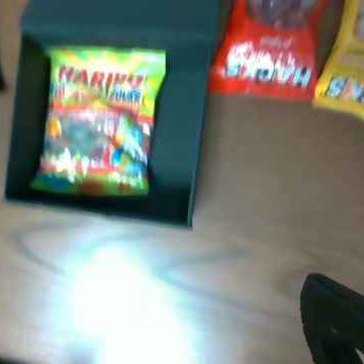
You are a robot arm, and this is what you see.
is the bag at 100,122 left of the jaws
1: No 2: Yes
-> 2
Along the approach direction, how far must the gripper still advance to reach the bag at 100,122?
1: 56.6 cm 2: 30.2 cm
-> 2
